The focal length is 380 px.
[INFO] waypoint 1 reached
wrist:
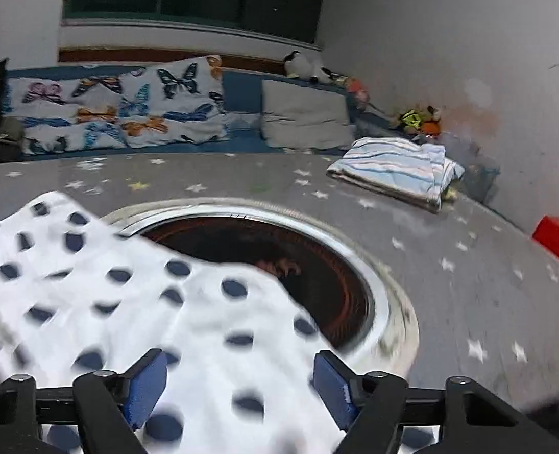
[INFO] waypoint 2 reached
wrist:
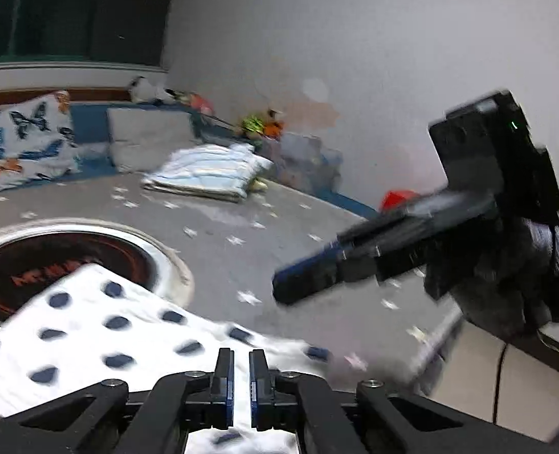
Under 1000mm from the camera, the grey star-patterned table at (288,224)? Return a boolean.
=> true
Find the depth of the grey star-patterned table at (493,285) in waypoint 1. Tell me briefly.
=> I'd estimate 410mm.
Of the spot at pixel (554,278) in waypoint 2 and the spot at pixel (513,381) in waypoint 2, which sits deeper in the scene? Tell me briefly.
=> The spot at pixel (513,381) in waypoint 2 is further.
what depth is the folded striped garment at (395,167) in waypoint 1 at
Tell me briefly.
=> Looks like 629mm.
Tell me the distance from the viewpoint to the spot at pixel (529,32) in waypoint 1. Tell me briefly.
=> Looks like 1440mm.
